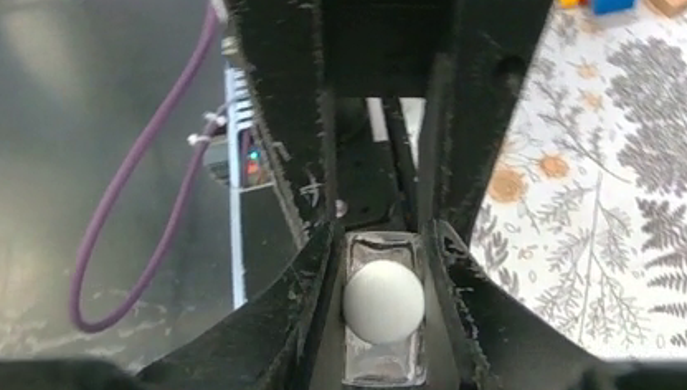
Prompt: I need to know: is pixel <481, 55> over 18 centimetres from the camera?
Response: No

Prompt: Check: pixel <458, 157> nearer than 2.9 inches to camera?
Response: No

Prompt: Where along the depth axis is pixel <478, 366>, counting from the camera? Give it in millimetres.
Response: Approximately 76 millimetres

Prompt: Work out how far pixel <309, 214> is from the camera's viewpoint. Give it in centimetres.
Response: Approximately 16 centimetres

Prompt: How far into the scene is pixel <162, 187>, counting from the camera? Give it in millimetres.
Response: Approximately 582 millimetres

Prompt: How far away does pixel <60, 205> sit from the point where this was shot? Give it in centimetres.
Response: Approximately 60 centimetres

